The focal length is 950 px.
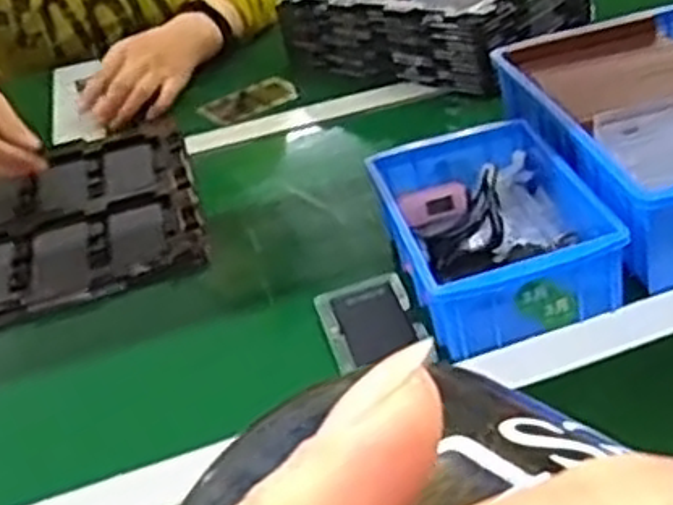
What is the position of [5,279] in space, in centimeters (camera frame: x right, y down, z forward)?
(-24.9, 2.1, 81.0)

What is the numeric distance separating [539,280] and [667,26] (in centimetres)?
40.3

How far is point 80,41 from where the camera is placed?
4.113ft

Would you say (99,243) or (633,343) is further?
(99,243)

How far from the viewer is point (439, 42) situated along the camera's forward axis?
3.141 ft

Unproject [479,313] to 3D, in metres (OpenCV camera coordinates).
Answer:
(0.092, 0.038, 0.591)

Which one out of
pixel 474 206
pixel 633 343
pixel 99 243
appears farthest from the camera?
pixel 99 243

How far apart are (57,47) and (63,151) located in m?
0.29

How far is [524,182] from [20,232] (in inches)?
16.75

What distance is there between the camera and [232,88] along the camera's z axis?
3.672ft

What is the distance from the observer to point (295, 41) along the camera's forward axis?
1102 mm

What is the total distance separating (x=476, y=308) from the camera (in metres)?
0.59

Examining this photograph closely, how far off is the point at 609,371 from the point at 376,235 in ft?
0.84

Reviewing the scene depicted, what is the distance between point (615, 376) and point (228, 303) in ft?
1.00

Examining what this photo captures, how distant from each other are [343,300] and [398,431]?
23.25 inches

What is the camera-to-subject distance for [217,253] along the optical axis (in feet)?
2.60

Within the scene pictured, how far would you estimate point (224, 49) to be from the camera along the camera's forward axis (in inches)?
45.09

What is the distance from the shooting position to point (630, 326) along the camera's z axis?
0.60 meters

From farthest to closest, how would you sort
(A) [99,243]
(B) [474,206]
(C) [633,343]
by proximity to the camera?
1. (A) [99,243]
2. (B) [474,206]
3. (C) [633,343]

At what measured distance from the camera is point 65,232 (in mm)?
854

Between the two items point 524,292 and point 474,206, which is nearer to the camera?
point 524,292

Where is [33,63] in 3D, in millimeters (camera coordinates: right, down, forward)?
(-351, -226, 1246)
